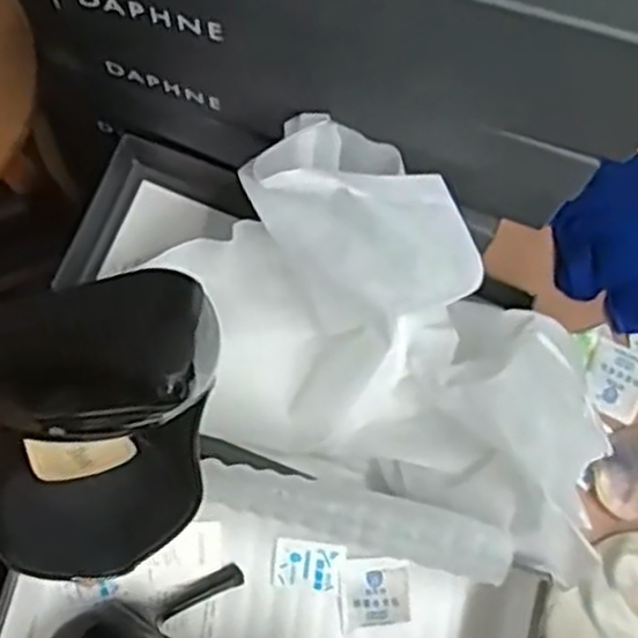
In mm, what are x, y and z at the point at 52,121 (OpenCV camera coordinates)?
(-290, -211, 958)

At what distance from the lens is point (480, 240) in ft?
1.828

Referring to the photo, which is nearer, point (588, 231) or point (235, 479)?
point (235, 479)

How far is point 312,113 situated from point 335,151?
3.0cm

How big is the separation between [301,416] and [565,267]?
0.217m

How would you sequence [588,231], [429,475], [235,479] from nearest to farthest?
1. [235,479]
2. [429,475]
3. [588,231]

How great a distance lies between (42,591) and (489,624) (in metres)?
0.285

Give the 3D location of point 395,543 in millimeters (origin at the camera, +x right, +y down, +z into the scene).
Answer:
(44, 129, 495)

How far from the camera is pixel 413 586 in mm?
557

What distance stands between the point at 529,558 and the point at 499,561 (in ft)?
0.061

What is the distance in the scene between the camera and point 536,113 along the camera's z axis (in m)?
0.423

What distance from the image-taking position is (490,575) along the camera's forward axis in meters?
0.495

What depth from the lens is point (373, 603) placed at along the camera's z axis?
55.3 cm

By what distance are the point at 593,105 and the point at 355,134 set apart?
0.486 ft

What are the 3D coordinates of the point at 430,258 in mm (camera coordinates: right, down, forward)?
(61, -32, 488)

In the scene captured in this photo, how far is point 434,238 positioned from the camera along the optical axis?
0.493m

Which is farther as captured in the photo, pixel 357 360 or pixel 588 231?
pixel 588 231

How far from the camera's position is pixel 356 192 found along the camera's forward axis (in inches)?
18.58

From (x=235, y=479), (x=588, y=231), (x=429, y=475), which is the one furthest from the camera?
(x=588, y=231)

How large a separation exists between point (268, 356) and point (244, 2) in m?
0.245

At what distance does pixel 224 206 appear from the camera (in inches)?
24.66

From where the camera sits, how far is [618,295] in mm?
618

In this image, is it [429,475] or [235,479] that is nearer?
[235,479]
